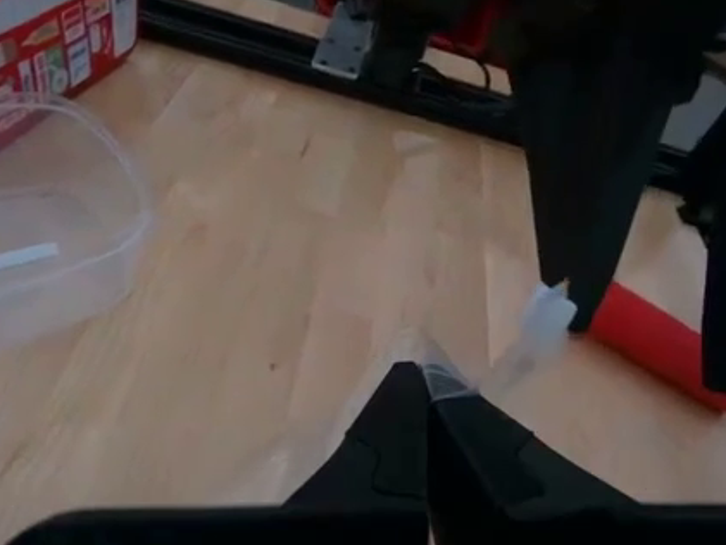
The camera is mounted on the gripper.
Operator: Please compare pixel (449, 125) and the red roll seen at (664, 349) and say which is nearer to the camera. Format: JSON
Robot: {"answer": "red roll seen at (664, 349)"}
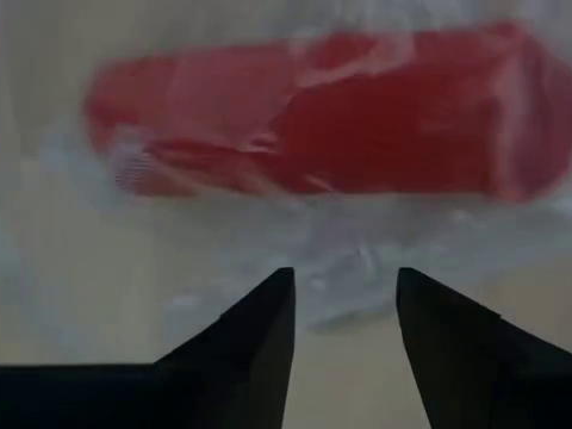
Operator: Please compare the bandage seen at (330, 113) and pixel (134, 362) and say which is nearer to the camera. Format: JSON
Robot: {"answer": "bandage seen at (330, 113)"}
